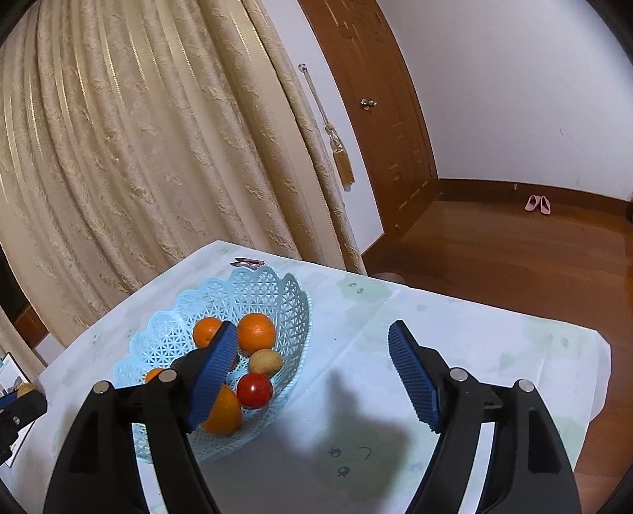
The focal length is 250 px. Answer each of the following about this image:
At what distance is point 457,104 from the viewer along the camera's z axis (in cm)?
155.1

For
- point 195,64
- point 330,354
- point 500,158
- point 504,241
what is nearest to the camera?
point 330,354

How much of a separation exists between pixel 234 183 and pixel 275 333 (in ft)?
2.345

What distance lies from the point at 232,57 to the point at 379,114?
1.060 metres

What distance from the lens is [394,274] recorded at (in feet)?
4.861

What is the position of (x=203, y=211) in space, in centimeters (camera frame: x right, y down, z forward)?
(-38.6, -15.8, 79.5)

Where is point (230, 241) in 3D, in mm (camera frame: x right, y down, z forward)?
(-299, -56, 844)

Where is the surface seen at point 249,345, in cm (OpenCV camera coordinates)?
(-5.7, 7.6, 20.2)

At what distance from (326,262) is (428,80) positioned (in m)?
1.848

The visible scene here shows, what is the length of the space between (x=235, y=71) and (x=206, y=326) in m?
0.895

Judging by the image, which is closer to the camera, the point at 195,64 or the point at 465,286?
the point at 195,64

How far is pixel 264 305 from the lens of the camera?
247 mm

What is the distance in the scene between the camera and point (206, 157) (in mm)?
701

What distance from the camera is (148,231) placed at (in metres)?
0.638

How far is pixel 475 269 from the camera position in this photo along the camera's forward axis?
4.109 ft

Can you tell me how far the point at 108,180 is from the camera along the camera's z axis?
21.84 inches

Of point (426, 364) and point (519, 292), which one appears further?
point (519, 292)

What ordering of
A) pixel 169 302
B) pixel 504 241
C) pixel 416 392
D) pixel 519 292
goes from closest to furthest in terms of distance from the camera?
pixel 416 392 → pixel 169 302 → pixel 519 292 → pixel 504 241

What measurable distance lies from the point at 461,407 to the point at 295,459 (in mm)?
125

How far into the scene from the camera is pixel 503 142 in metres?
1.445

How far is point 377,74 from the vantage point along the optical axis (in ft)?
4.512

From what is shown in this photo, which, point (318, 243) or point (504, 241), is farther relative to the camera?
point (504, 241)

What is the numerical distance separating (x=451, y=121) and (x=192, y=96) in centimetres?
197.1
